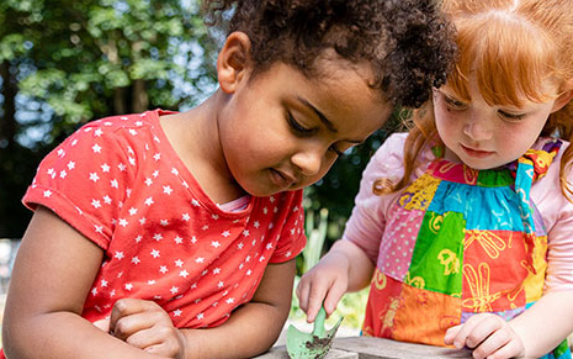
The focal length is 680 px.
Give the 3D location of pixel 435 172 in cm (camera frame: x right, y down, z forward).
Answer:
(39, -2, 178)

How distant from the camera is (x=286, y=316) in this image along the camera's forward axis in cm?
148

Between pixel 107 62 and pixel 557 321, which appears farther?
pixel 107 62

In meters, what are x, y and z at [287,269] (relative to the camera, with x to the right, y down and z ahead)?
(0.00, 0.20, 1.51)

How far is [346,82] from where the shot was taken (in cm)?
115

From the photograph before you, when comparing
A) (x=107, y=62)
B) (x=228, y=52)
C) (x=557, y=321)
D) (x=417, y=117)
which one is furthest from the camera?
(x=107, y=62)

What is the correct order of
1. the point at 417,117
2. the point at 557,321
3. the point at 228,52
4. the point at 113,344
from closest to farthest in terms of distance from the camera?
the point at 113,344, the point at 228,52, the point at 557,321, the point at 417,117

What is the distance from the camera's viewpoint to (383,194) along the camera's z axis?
1.80 m

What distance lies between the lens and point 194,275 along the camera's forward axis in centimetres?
132

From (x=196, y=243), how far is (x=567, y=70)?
94cm

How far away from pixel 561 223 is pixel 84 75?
10.7 metres

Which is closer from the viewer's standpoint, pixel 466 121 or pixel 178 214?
pixel 178 214

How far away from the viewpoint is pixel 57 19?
1152 centimetres

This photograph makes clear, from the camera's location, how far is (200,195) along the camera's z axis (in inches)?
50.7

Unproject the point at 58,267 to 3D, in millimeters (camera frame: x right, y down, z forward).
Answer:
(-356, 140, 1121)

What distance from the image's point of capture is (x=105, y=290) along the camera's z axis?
126 cm

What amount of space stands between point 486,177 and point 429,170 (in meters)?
0.16

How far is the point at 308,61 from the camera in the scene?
116 cm

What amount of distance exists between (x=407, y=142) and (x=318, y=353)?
74cm

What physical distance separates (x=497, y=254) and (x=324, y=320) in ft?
1.71

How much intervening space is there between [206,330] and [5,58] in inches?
445

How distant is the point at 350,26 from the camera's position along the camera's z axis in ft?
3.85

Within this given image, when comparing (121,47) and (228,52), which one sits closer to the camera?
(228,52)
